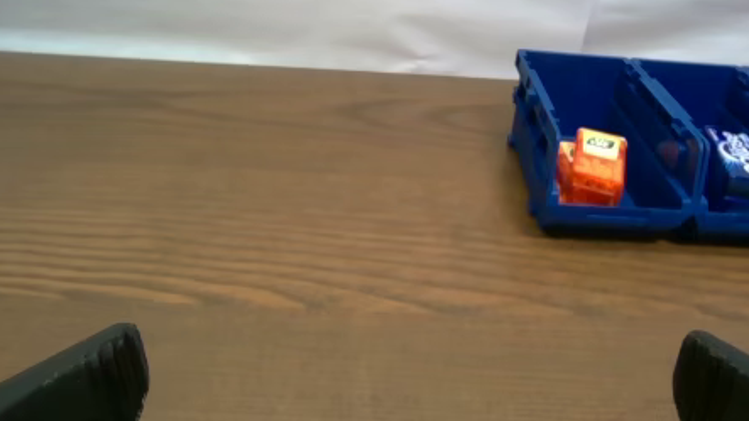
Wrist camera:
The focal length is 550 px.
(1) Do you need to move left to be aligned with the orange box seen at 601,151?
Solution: No.
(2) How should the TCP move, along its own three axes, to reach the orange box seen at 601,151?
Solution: Right: 0.129 m, then down: 0.099 m, then forward: 0.300 m.
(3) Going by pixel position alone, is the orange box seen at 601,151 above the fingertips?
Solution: Yes.
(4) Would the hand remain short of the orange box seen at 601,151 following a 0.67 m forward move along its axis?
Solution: No.
